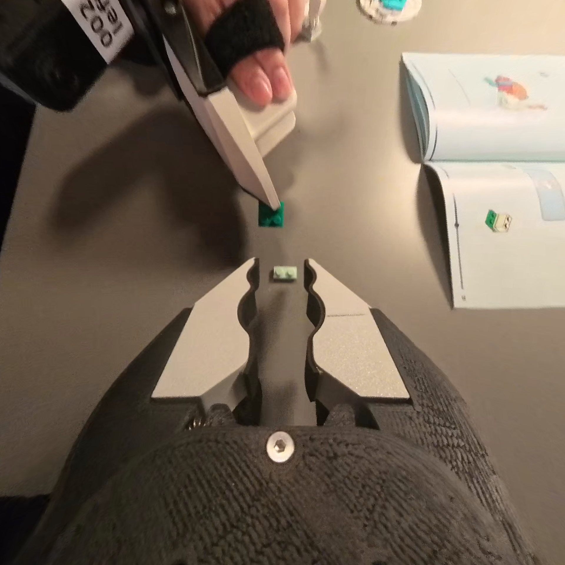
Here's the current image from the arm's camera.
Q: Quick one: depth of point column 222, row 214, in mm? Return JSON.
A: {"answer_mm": 179}
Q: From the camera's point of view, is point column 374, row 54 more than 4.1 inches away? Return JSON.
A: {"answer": true}
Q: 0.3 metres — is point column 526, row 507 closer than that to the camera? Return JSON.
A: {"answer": true}
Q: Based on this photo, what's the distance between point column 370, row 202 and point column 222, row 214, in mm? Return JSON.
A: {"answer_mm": 114}
